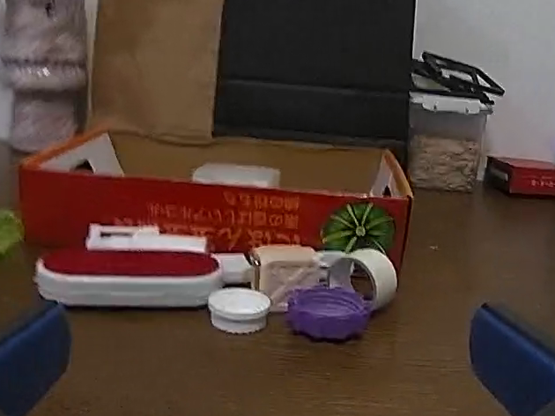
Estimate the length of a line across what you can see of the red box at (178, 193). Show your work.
True size ≈ 32.3 cm
Edges: (18, 184), (410, 206)
Size in pixels = sqrt((410 - 18)^2 + (206 - 184)^2) = 393 px
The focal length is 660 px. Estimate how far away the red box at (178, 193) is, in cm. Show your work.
Distance = focal length * true size / size in pixels = 660 * 32.3 / 393 = 54.2 cm
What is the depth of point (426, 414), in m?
0.326
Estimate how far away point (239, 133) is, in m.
0.869
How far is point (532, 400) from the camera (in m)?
0.103
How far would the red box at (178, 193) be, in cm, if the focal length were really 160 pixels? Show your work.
Distance = focal length * true size / size in pixels = 160 * 32.3 / 393 = 13.2 cm
